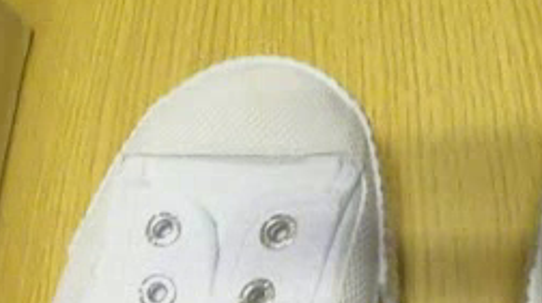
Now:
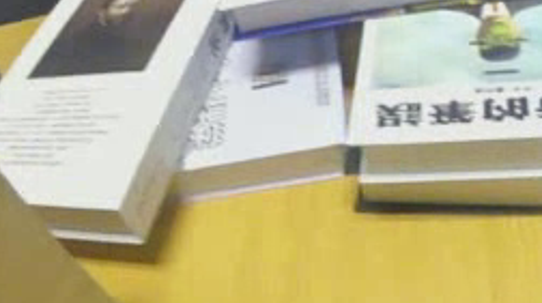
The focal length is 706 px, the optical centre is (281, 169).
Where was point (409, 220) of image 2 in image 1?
out of view
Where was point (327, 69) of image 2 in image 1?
out of view
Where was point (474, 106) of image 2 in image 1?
out of view
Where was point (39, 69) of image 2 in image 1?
out of view
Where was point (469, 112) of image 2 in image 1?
out of view
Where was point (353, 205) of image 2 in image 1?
out of view
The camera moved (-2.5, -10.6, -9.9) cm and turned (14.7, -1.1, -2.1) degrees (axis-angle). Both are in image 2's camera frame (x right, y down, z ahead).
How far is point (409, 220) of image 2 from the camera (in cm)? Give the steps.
Match in image 1: out of view, so can't triangulate
Depth by eye ≈ 40.8 cm
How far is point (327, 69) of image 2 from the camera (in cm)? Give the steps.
Match in image 1: out of view, so can't triangulate
Depth by eye ≈ 47.9 cm
